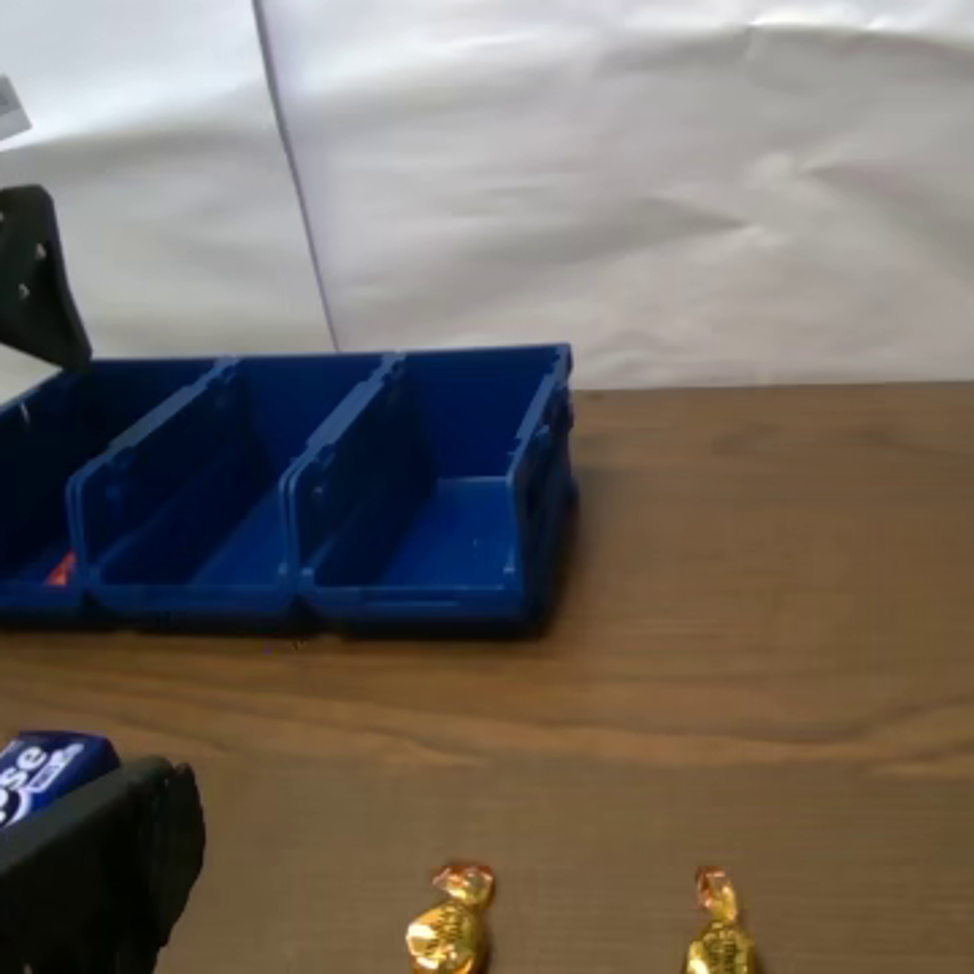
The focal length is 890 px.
With the blue tray at x=304, y=531 and the gold-wrapped candy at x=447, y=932 compared, the object at the greater distance from the fingertips is the blue tray.
In this photo, the way the gold-wrapped candy must go, left or right, to reach the blue pack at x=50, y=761 is left.
In image terms, the vertical direction the blue pack must move to reach the gold-wrapped candy is down.
